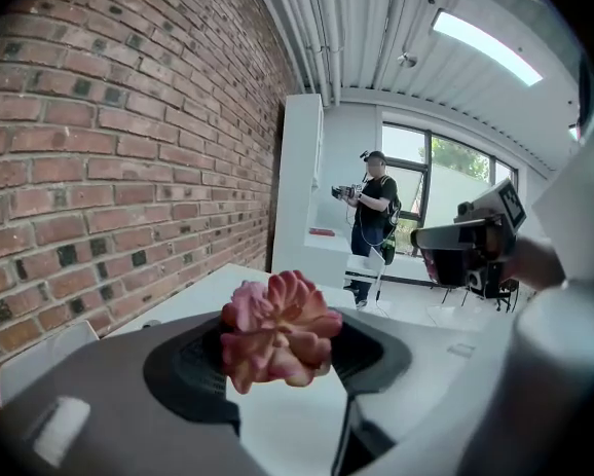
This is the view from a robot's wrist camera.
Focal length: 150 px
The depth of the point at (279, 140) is 1.11 m.
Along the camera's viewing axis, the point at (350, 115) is 1.96 m out.
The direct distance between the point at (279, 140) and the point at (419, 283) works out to 2.90 m.
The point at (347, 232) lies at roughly 2.31 m from the camera.
